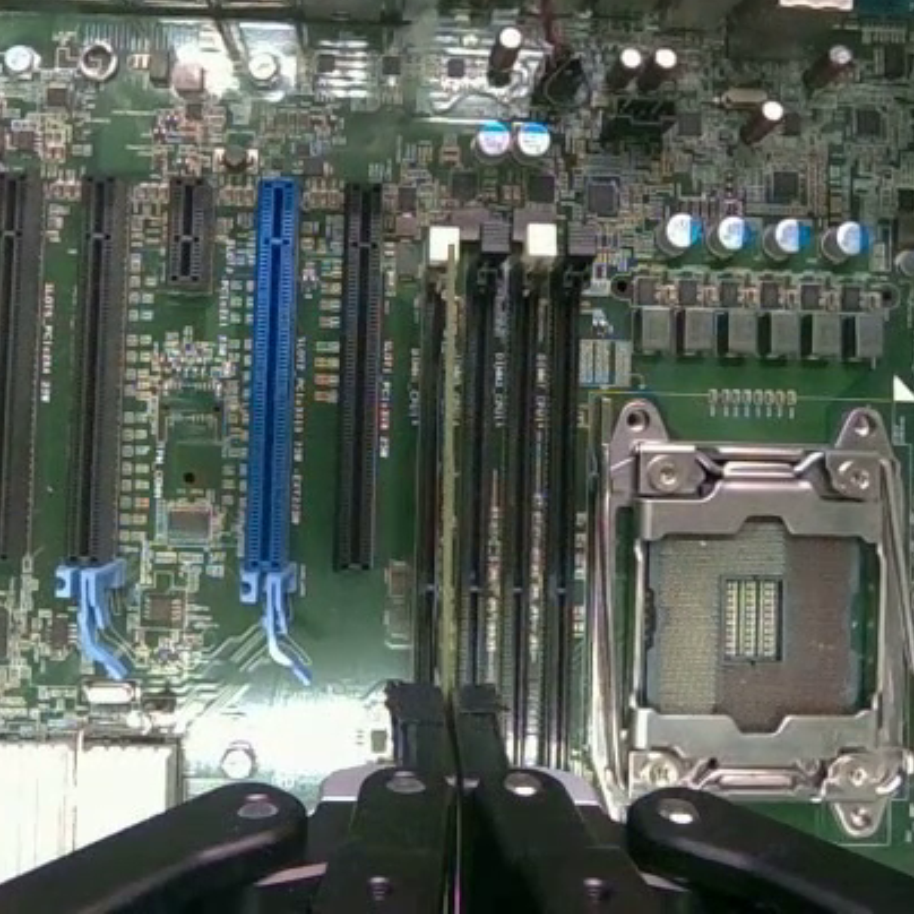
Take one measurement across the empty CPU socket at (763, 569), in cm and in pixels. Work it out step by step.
Real size ≈ 8.2 cm
Endpoints: (755, 793), (769, 445)
Size in the image = √((769 - 755)² + (793 - 445)²) = 348 px
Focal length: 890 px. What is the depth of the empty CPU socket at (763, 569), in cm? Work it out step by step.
Depth = focal length × real size / size in the image = 890 × 8.2 / 348 = 21.0 cm
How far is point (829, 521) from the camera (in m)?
0.210
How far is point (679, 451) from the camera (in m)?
0.212
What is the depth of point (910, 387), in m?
0.218
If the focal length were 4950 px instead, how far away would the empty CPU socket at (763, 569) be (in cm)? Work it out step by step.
Depth = focal length × real size / size in the image = 4950 × 8.2 / 348 = 116.6 cm
